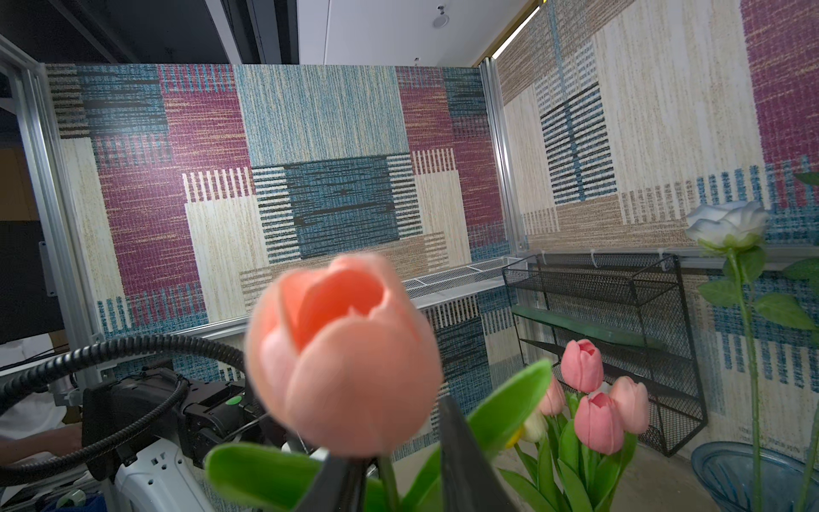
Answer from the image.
Sliding the pink tulip at (581, 363) straight sideways out of the frame, which way is the shorter trip, left or right? -> Right.
Swiping the pink tulip at (581, 363) away from the gripper: right or left, from the camera's view? -> Right.
